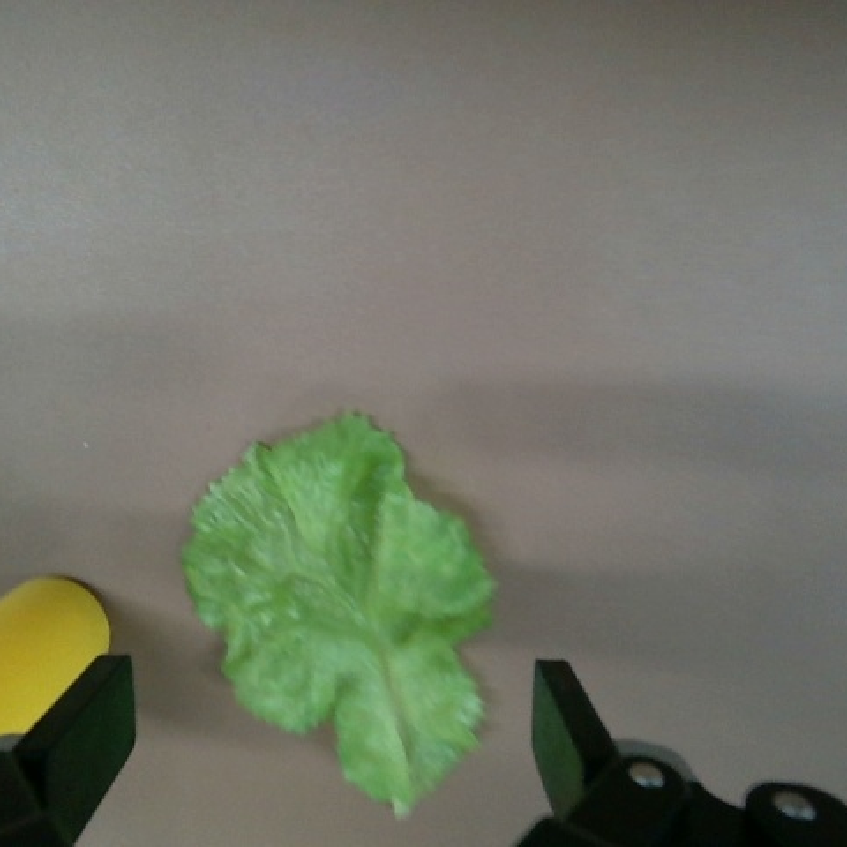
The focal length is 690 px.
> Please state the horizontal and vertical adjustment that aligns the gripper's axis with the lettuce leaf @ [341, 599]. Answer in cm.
0.5 cm left, then 2.4 cm down
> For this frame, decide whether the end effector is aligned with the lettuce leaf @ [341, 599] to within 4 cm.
yes
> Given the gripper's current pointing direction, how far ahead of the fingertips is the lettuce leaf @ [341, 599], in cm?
11.4 cm
